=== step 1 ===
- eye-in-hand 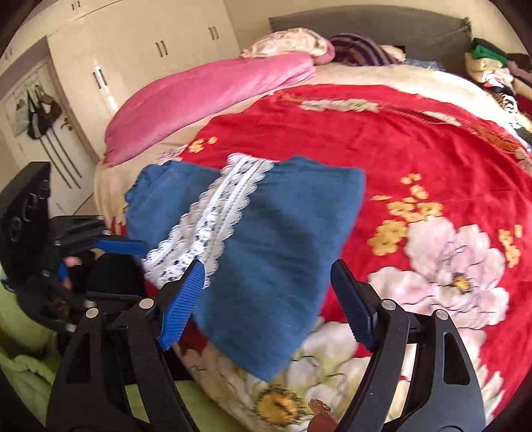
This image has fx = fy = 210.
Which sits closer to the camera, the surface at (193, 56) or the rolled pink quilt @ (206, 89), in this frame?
the rolled pink quilt @ (206, 89)
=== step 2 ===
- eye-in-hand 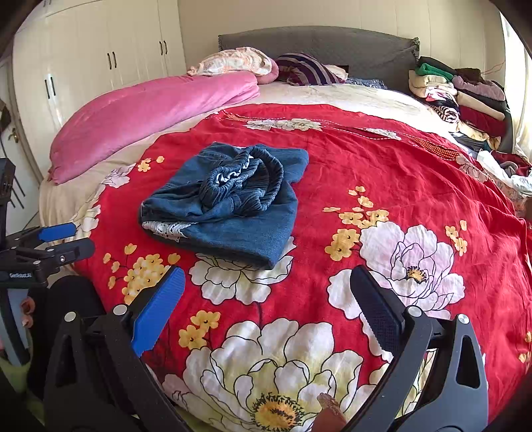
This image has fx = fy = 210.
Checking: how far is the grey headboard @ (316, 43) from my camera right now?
1.433 meters
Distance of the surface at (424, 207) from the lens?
0.228 meters
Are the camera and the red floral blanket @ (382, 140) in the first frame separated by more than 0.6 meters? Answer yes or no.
no
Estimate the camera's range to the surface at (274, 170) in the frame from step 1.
0.242 meters
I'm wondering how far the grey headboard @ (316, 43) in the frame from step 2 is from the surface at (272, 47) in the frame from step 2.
0.459 meters
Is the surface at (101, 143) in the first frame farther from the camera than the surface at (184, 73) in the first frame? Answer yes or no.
yes
